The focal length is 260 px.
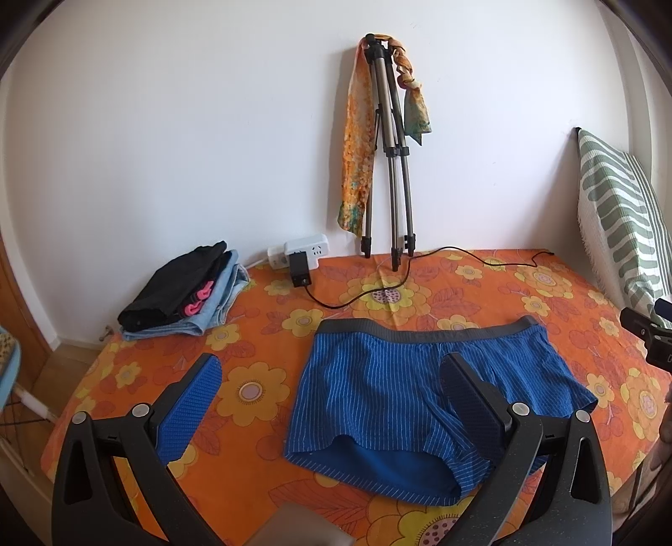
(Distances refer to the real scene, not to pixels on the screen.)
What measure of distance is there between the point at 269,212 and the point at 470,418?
0.584 meters

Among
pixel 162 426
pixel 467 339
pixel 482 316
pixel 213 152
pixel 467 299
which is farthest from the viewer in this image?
pixel 213 152

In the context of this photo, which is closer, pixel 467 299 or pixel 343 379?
pixel 343 379

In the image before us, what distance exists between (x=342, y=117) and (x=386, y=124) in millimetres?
111

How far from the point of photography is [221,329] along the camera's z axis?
1.419ft

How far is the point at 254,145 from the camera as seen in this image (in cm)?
50.6

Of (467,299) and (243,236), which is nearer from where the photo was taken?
(467,299)

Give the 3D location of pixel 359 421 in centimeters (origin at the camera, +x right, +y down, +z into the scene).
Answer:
(3.1, 15.8, 25.7)

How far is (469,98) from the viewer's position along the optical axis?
1.436 feet

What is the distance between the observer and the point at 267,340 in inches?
15.65

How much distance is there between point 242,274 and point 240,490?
452 millimetres

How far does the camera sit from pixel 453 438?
21.2 cm

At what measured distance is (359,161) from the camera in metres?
0.501

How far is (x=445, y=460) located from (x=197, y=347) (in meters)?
0.404

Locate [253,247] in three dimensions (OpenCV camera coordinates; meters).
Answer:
(-0.195, -0.079, 0.626)

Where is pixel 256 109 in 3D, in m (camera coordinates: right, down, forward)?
(-0.165, -0.371, 0.464)

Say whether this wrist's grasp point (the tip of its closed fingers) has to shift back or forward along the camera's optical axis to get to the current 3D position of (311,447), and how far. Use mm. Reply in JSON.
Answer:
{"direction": "forward", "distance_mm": 100}

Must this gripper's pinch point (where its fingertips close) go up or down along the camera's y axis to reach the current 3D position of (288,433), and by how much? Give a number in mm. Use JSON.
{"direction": "down", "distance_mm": 133}

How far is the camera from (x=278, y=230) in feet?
1.991

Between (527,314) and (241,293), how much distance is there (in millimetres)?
566

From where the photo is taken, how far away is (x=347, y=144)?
47.8cm

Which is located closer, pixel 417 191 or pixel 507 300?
pixel 507 300

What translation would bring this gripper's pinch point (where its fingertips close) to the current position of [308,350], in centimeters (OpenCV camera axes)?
(-3.4, 7.0, 24.1)

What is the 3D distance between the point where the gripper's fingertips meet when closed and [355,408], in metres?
0.182

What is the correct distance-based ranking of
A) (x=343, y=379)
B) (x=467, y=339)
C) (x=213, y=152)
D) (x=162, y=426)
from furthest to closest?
1. (x=213, y=152)
2. (x=467, y=339)
3. (x=343, y=379)
4. (x=162, y=426)

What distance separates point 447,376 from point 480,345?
0.951 ft

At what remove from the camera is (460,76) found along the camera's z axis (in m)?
0.412
